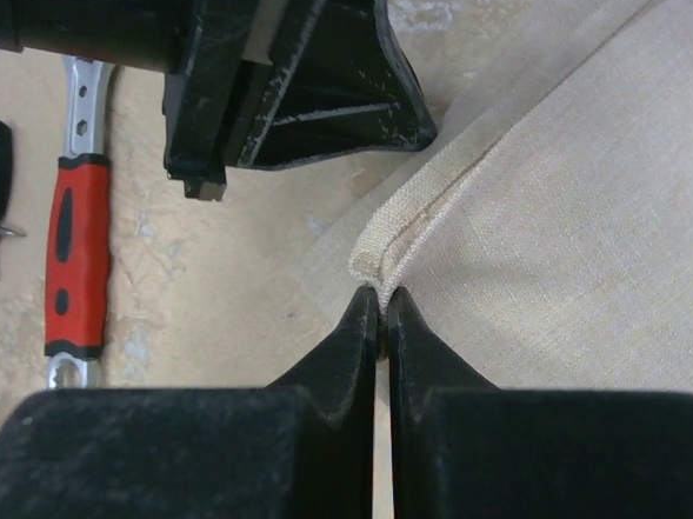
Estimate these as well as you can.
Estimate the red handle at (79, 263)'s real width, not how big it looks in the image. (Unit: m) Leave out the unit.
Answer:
0.033
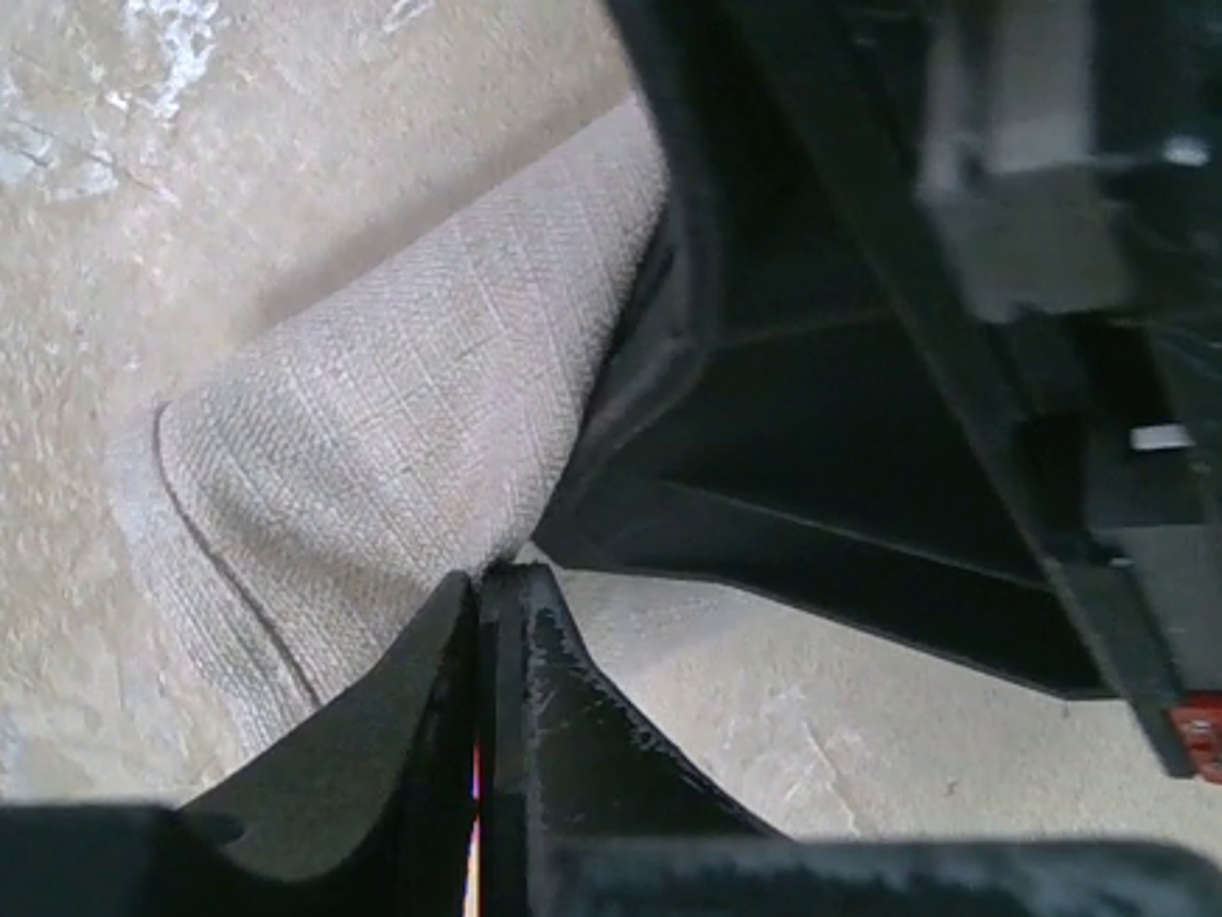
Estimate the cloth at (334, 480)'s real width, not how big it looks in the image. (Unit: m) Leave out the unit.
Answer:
0.038
